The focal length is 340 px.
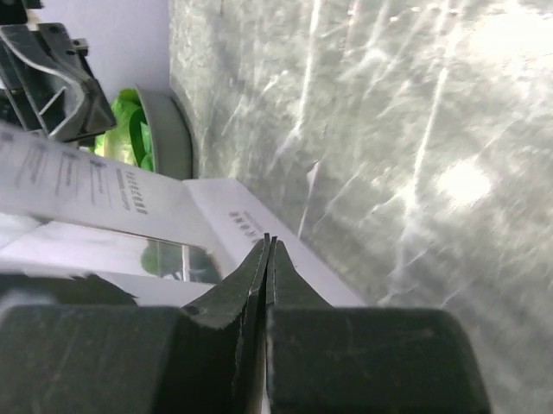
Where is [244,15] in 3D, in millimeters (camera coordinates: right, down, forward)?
(-36, -175, 311)

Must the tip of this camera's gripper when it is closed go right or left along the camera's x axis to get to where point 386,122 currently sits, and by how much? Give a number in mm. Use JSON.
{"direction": "right", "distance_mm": 59}

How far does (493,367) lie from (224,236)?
188 millimetres

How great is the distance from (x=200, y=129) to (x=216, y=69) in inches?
4.42

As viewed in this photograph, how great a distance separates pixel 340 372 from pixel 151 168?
0.559 metres

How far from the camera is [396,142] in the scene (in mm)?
171

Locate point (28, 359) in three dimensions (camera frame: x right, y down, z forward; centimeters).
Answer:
(-2.3, 1.4, 3.1)

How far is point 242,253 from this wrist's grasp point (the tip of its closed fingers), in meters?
0.103

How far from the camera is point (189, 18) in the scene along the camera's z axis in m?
0.470

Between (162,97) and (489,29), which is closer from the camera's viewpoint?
(489,29)

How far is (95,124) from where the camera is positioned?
12.03 inches

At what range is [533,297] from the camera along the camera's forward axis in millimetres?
123

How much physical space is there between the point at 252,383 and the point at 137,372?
4.5 centimetres

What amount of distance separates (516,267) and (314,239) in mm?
141

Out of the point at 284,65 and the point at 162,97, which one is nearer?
the point at 284,65

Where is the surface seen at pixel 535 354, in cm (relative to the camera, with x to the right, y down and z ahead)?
(9.3, 5.5, 12.5)

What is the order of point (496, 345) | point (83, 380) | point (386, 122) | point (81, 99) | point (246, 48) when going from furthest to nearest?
point (246, 48) → point (81, 99) → point (386, 122) → point (496, 345) → point (83, 380)

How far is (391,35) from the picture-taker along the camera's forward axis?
16.4 cm

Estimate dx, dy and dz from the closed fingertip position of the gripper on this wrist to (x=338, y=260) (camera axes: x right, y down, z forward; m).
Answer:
(0.042, 0.018, 0.080)

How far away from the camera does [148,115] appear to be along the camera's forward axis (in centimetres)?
51.9

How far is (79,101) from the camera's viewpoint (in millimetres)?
258

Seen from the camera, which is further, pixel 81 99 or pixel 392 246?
pixel 81 99

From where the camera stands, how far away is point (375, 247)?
0.194 metres

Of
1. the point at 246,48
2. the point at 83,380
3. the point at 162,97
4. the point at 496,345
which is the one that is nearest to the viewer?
the point at 83,380

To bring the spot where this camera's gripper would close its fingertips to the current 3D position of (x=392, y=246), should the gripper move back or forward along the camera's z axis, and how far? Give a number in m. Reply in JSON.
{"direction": "forward", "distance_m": 0.033}

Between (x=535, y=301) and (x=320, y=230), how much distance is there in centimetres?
13.8

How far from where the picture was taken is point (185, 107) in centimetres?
55.1
